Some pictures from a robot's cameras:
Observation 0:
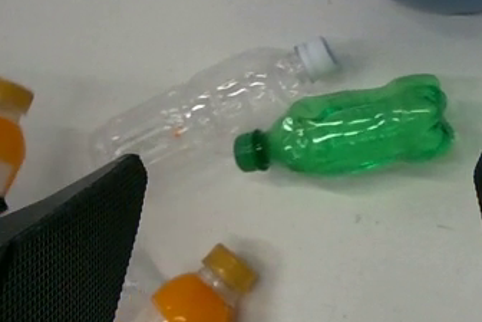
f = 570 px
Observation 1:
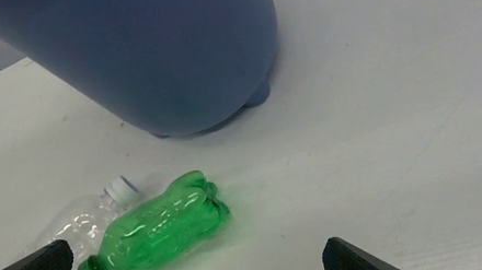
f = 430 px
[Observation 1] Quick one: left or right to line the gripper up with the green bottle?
Left

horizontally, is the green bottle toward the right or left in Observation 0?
Right

